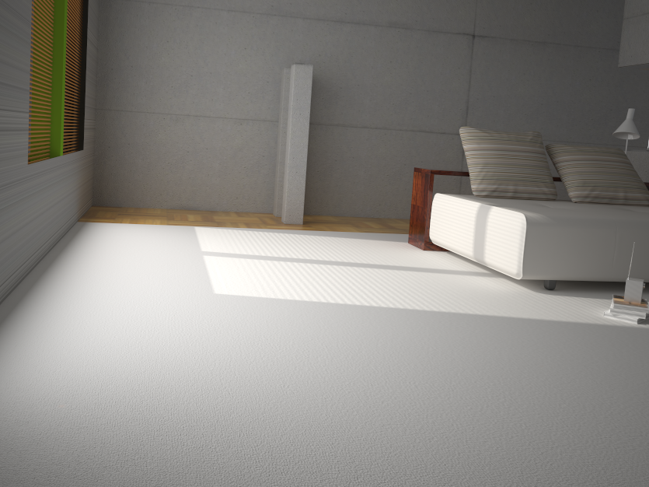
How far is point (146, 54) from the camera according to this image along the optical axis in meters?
7.57

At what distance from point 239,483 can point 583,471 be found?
1.01m

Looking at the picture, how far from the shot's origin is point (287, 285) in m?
4.30

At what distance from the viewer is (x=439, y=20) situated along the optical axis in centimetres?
828

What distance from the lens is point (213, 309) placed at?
11.8ft

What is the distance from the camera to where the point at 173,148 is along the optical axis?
7.81 meters

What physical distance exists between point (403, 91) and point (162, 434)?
6.83 metres

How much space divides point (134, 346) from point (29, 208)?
1573mm

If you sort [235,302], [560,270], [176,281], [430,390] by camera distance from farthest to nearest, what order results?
[560,270]
[176,281]
[235,302]
[430,390]

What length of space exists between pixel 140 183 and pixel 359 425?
6.07 metres

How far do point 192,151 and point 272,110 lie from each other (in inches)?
41.3

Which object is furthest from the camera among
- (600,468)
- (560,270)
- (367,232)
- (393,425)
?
(367,232)

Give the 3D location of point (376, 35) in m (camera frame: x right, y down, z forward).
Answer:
(0.62, -2.49, 8.13)

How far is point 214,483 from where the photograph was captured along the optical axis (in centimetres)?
185

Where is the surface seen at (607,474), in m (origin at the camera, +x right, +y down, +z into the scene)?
(0.83, 0.68, 2.09)

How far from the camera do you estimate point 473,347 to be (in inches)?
129

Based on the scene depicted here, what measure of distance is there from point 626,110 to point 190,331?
7725 mm

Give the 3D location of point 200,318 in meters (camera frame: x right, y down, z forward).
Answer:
(-0.62, 0.37, 3.41)

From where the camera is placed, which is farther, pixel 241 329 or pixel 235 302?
pixel 235 302

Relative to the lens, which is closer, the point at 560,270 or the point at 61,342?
the point at 61,342

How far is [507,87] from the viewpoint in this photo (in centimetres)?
862

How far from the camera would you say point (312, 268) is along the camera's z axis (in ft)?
16.1

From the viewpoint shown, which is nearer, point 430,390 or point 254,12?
point 430,390
